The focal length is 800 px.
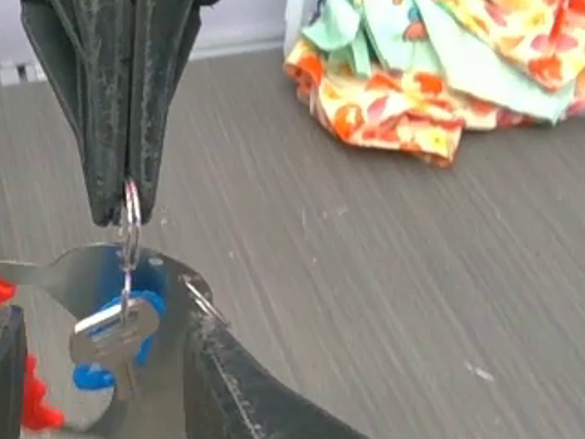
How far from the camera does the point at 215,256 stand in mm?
698

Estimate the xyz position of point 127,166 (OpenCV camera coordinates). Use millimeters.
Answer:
(-39, -13, 185)

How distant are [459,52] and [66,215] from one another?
0.421 m

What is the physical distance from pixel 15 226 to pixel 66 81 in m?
0.509

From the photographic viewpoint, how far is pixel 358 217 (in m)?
0.759

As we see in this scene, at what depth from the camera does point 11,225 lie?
679 mm

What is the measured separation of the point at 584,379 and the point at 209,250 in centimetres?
31.5

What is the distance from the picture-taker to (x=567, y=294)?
743 millimetres

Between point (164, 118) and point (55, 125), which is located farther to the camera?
point (55, 125)

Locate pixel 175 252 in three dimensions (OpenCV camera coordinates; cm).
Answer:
(-10.4, 2.9, 69.5)

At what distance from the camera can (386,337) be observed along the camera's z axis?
67.7 cm

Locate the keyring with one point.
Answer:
(127, 247)

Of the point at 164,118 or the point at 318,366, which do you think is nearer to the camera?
the point at 164,118

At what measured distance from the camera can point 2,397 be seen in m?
0.115

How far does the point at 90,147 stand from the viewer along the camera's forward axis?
18.1 centimetres

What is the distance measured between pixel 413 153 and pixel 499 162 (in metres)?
0.084

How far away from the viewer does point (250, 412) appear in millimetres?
96

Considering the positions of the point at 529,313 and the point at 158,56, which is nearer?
the point at 158,56
